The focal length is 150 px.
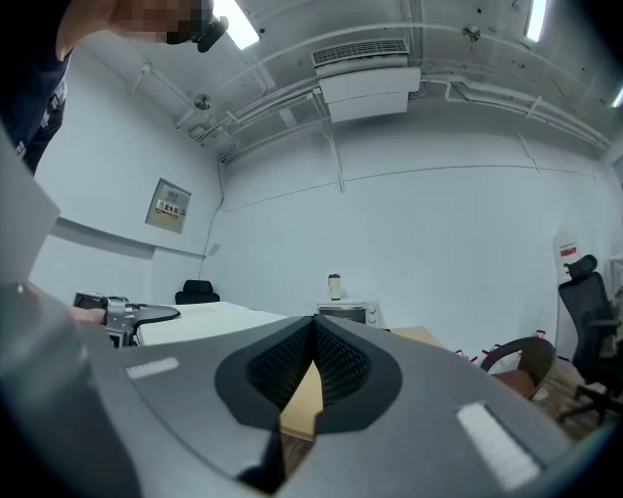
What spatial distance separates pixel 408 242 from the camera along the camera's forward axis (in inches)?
46.13

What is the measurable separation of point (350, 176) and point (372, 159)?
0.32 metres

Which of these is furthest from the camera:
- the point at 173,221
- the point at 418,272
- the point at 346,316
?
the point at 173,221

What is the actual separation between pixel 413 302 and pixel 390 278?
10.82 inches

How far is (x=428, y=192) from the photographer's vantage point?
3.822ft

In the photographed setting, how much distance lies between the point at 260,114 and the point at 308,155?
848mm

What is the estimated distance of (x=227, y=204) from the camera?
2.10m

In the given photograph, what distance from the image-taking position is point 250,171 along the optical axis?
205.2cm

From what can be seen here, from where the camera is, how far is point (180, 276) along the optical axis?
153.9 cm

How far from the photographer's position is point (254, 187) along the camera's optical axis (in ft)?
6.37

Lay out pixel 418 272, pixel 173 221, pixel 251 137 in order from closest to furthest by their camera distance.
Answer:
1. pixel 418 272
2. pixel 173 221
3. pixel 251 137

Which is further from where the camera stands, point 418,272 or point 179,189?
point 179,189

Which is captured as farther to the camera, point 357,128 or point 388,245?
point 357,128

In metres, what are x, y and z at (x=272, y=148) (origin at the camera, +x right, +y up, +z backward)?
(-0.575, 1.459, -1.976)

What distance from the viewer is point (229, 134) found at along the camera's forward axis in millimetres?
1732

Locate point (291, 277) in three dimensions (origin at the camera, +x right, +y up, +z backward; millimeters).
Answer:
(-202, -283, -1504)

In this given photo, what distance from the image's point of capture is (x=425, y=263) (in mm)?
1095

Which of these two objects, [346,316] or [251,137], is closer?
[346,316]

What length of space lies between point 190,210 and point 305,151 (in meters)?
1.67

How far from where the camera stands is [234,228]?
6.323 feet

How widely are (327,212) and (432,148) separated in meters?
1.34

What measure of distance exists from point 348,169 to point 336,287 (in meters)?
1.22

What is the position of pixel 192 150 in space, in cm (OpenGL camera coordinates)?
(-170.0, 137.7, -164.8)
